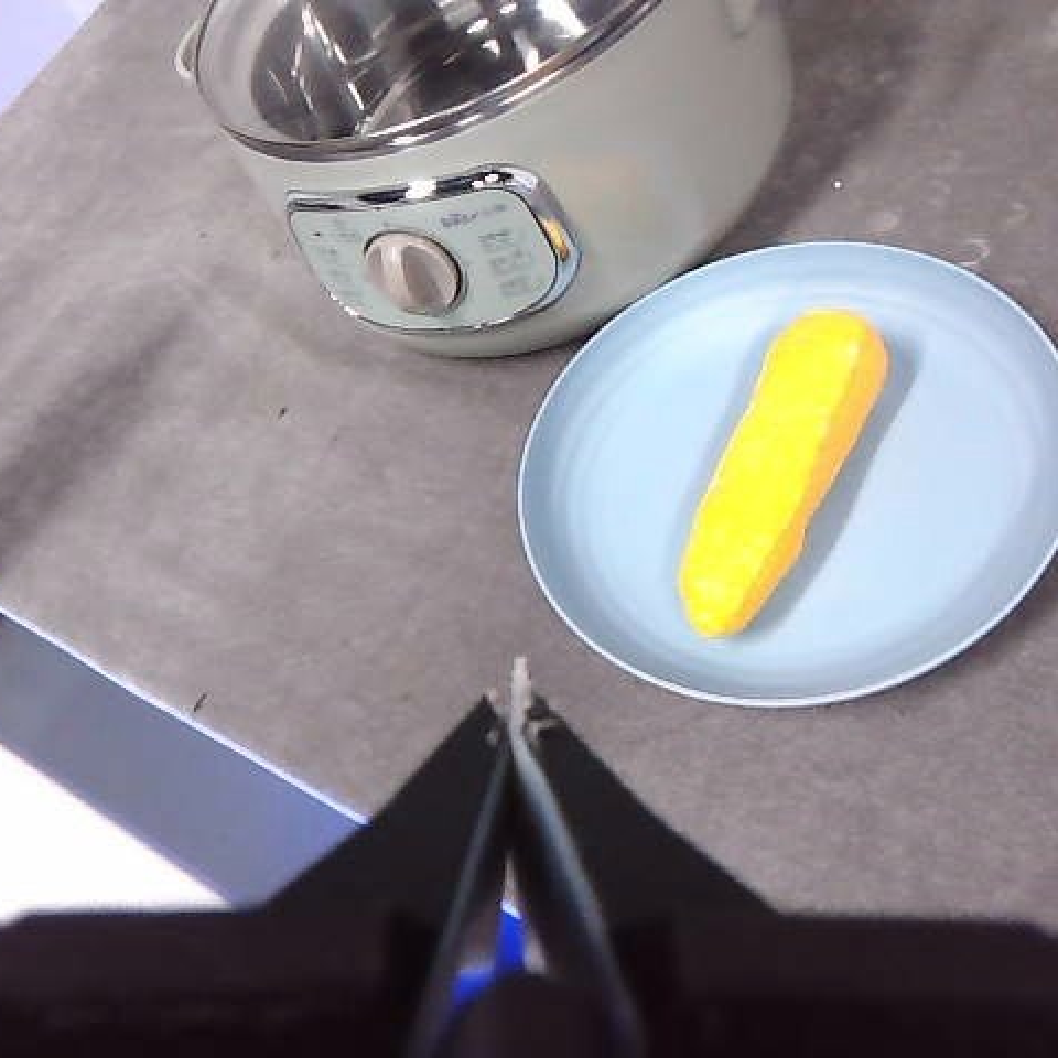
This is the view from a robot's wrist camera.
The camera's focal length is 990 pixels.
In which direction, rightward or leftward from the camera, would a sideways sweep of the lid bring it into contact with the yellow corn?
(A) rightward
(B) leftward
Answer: (A) rightward
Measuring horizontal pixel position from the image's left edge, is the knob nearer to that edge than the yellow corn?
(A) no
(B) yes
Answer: (B) yes
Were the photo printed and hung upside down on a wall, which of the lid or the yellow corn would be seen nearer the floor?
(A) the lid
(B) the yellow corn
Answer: (A) the lid
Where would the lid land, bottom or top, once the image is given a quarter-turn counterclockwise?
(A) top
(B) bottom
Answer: (B) bottom
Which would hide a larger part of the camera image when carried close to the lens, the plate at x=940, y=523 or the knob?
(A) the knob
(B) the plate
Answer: (B) the plate
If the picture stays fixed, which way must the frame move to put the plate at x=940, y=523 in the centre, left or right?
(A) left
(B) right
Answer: (B) right
